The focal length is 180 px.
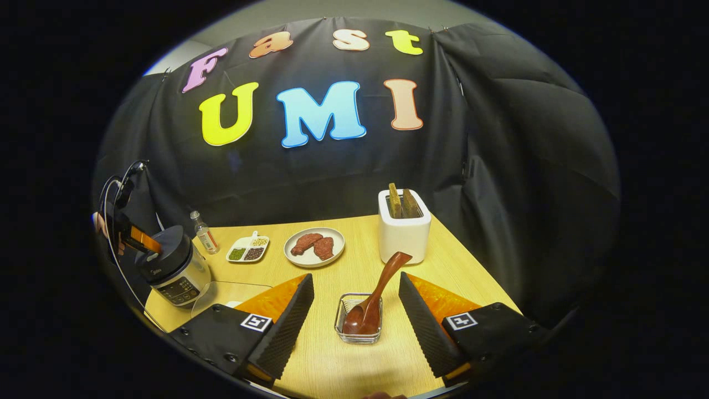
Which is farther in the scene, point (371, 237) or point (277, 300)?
point (371, 237)

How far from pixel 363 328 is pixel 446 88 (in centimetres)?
115.7

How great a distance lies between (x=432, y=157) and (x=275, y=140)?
30.20 inches

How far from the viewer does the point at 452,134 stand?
77.1 cm

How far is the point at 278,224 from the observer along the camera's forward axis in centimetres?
82.0

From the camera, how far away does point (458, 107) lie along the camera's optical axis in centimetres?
70.4

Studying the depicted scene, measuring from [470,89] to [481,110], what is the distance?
15.7 centimetres

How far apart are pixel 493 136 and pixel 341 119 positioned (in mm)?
722

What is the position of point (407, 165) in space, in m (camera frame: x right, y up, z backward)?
(0.254, 0.212, -0.829)

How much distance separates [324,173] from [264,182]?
11.28 inches

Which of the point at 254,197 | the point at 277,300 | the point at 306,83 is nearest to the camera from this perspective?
the point at 277,300

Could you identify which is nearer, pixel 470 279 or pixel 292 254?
pixel 470 279

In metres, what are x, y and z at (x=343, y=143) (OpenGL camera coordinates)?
(-0.055, 0.300, -0.732)

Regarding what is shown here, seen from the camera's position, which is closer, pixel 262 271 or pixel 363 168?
pixel 262 271

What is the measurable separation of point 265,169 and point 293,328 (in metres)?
0.776

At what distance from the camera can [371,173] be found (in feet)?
2.657

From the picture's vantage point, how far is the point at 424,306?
0.086 metres

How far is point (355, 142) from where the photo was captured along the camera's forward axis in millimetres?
740

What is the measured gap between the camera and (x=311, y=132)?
688mm

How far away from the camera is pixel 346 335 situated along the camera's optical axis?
0.689 feet

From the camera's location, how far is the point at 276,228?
730 millimetres

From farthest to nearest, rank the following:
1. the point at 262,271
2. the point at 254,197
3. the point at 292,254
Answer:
the point at 254,197
the point at 292,254
the point at 262,271

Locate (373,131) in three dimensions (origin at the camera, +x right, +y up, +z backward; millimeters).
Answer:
(78, 371, -732)
